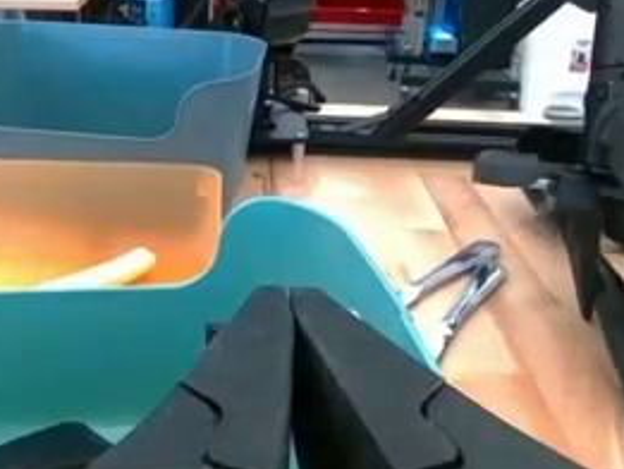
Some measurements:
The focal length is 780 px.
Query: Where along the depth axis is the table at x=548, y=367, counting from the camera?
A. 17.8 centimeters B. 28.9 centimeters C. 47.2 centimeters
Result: C
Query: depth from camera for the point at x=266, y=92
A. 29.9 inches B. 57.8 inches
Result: A
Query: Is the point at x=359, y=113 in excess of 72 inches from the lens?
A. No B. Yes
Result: A
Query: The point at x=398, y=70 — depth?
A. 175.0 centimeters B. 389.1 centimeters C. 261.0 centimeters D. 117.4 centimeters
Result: B
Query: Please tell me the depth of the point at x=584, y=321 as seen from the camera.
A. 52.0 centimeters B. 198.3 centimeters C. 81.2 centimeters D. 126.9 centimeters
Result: A
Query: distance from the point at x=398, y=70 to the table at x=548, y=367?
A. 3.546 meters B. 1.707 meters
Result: A
